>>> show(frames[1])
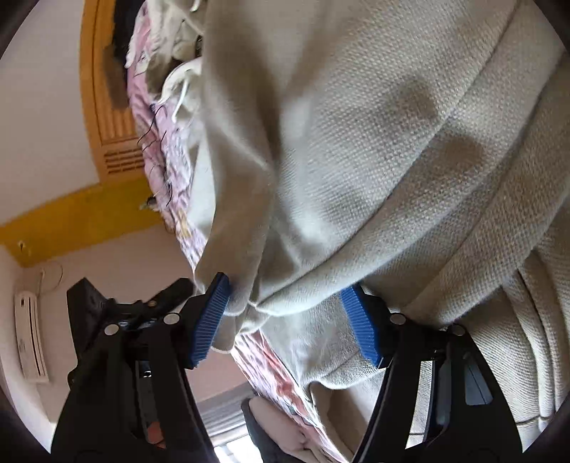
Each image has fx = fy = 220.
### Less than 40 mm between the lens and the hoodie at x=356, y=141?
No.

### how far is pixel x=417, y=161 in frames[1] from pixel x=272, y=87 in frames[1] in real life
96 mm.

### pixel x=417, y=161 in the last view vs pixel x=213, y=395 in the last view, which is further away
Pixel x=213, y=395 in the last view.

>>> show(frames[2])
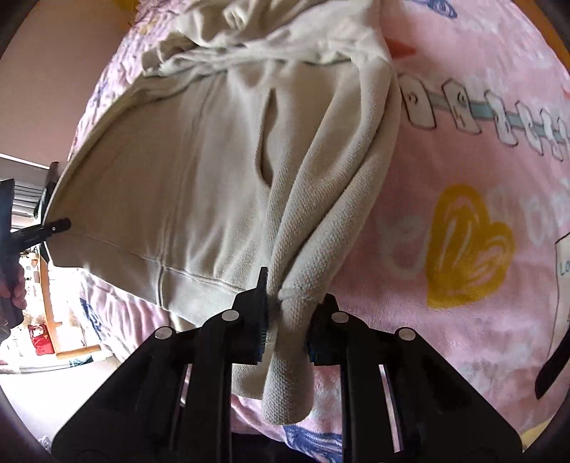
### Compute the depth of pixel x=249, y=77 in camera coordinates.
259 mm.

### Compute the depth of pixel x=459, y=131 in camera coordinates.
176 mm.

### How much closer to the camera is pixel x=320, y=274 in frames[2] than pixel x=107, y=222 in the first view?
1294 mm.

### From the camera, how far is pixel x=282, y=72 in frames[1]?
107 mm.

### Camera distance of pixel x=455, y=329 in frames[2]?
144 mm.

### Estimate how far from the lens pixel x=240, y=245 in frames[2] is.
211 mm.

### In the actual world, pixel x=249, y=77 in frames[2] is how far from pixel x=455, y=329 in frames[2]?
393 mm.

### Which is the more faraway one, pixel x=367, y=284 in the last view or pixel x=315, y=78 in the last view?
Pixel x=315, y=78 in the last view.

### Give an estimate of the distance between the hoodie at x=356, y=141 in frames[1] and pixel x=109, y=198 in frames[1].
1836 mm.

